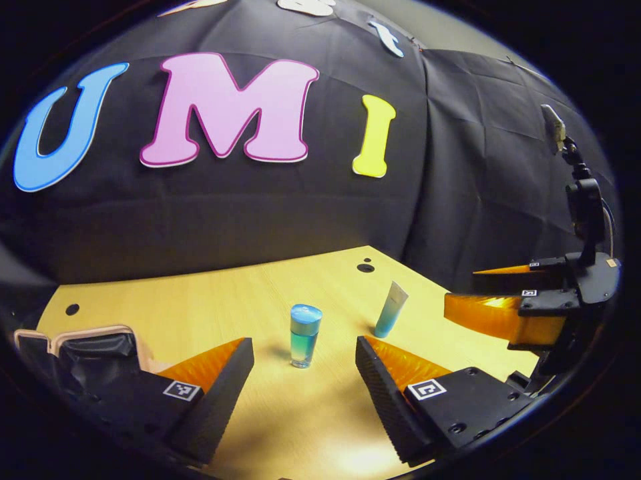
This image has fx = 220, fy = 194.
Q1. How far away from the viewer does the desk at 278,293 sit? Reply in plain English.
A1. It's about 49.2 cm away.

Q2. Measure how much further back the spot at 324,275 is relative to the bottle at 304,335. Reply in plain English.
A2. by 34.7 cm

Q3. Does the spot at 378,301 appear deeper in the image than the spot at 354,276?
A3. no

